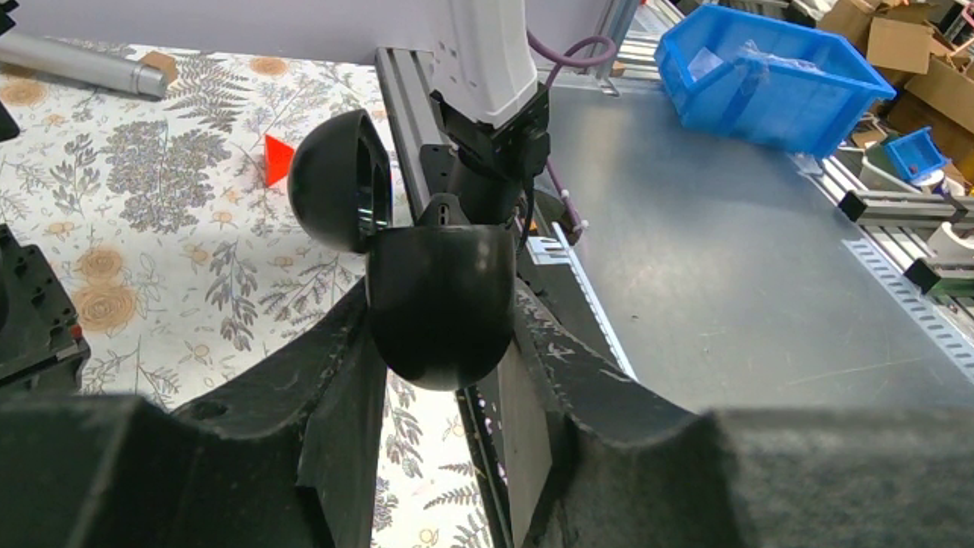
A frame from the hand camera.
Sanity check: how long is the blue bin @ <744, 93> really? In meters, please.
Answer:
0.26
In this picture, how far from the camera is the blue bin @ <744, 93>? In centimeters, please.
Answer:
78
